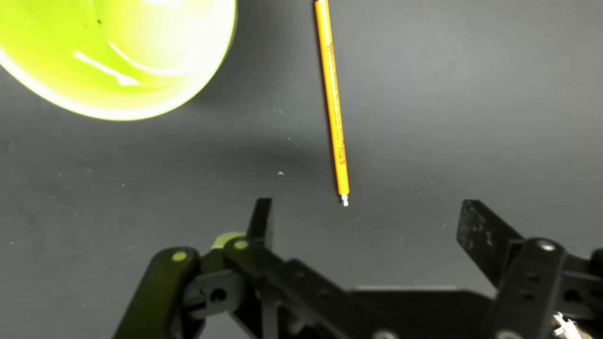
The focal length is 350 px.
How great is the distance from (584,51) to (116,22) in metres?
0.319

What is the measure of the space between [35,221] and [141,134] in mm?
97

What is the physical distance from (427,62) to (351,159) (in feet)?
0.282

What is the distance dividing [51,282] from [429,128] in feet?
0.995

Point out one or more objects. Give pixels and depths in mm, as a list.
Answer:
- orange stick [334, 103]: 234 mm

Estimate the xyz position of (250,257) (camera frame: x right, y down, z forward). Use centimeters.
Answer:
(-1.6, 2.7, 10.8)

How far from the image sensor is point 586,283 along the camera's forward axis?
110 millimetres

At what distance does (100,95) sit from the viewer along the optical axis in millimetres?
135

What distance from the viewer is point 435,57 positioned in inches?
9.44

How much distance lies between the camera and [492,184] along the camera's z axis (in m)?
0.286

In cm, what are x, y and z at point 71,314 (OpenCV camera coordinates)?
(-18.0, 11.1, 26.9)

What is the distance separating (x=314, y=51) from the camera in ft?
0.737

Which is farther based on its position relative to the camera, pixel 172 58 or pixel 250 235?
pixel 172 58

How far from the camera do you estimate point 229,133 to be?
9.26 inches

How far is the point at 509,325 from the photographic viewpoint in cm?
7.2

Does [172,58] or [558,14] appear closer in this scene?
[172,58]

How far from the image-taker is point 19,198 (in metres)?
0.229

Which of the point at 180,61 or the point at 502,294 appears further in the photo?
the point at 180,61
